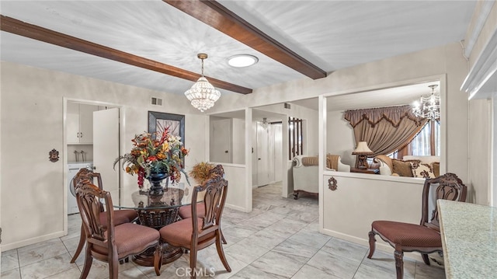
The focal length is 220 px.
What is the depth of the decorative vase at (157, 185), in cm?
264.1
